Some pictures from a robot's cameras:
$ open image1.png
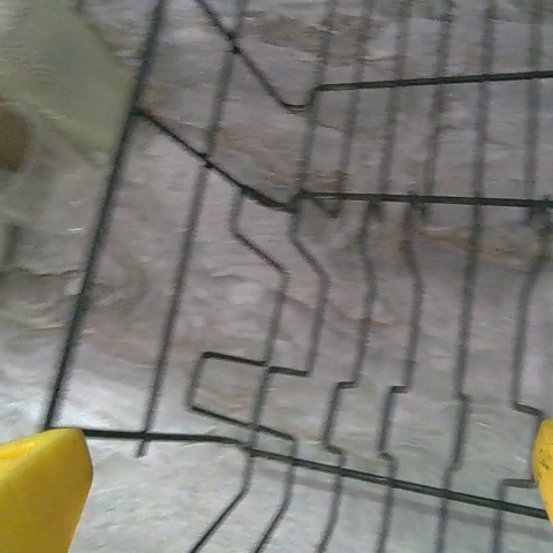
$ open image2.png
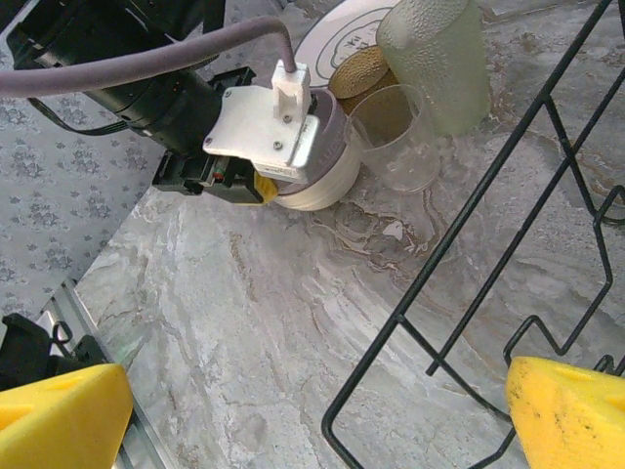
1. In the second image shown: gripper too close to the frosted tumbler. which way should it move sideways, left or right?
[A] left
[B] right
A
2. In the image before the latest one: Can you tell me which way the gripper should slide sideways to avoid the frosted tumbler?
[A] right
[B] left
A
